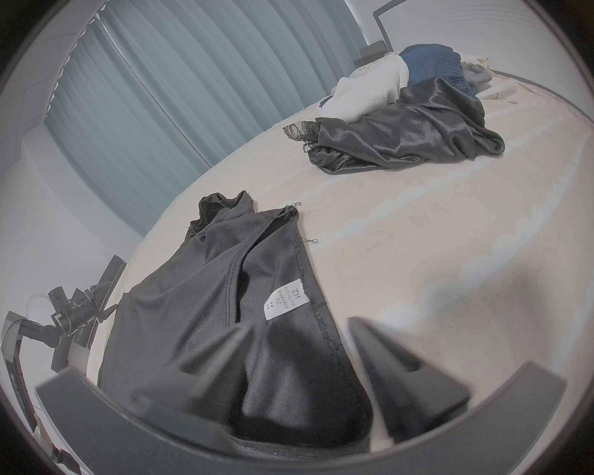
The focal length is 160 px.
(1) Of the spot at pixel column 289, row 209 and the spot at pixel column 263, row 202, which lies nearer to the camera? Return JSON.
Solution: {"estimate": "spot at pixel column 289, row 209"}
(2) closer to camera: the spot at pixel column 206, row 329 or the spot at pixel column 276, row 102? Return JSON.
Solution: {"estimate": "spot at pixel column 206, row 329"}
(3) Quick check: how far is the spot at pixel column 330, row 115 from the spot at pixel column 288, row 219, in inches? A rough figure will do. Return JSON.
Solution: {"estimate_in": 7}
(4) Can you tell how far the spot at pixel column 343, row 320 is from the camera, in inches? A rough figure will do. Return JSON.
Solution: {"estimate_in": 4}
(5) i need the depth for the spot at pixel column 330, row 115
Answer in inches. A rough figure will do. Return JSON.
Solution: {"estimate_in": 8}
